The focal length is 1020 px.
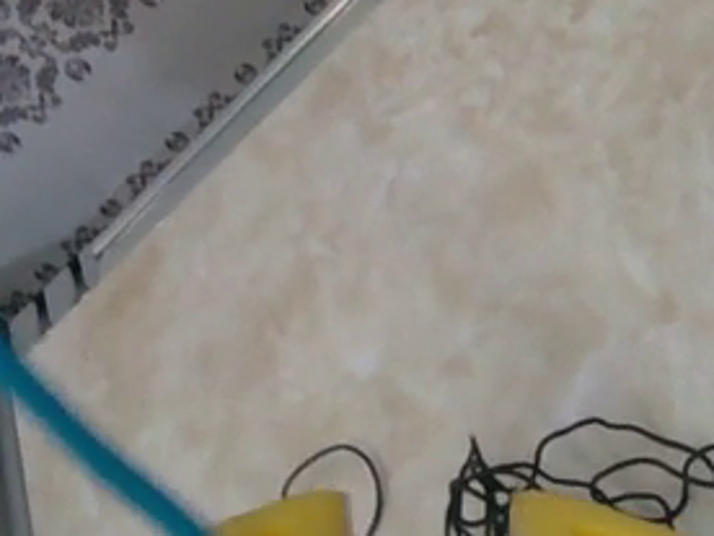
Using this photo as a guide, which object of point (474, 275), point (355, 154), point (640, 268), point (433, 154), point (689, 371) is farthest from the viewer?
point (355, 154)

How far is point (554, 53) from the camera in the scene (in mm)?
404

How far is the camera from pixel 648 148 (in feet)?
1.159

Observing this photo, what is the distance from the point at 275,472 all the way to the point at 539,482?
0.114 meters

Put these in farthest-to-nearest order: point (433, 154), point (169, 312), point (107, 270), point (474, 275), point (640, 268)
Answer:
point (107, 270) > point (169, 312) > point (433, 154) > point (474, 275) > point (640, 268)

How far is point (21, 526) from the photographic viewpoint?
48.9 cm

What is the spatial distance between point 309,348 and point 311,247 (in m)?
0.050

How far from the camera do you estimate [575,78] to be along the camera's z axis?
15.36 inches

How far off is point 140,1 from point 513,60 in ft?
0.811

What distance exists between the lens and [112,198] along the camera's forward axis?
2.088 ft

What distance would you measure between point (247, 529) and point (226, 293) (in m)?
0.386

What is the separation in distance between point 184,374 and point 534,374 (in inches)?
7.01

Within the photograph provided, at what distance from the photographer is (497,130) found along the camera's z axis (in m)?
0.405

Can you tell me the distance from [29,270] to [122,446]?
0.222m

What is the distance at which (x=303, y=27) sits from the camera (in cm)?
61.2

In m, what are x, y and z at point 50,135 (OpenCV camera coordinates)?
(-0.177, -0.077, 0.597)

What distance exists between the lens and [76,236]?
0.644 metres

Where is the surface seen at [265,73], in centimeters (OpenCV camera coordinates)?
(-5.2, -11.2, 58.3)

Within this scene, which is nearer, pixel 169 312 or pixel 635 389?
pixel 635 389

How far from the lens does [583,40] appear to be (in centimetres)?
39.7

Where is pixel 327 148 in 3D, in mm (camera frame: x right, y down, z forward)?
(-13, -55, 470)

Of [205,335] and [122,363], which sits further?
[122,363]

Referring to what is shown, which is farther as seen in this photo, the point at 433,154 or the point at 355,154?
the point at 355,154
